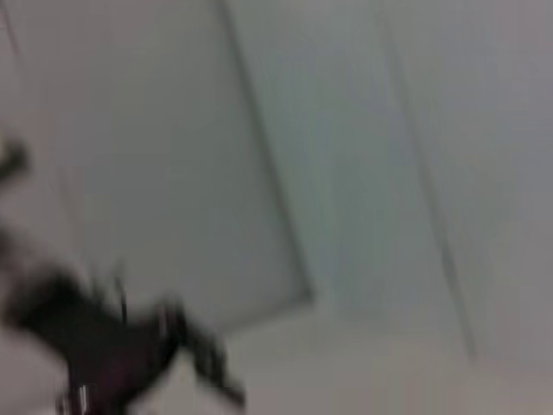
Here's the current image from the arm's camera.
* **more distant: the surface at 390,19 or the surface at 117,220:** the surface at 117,220
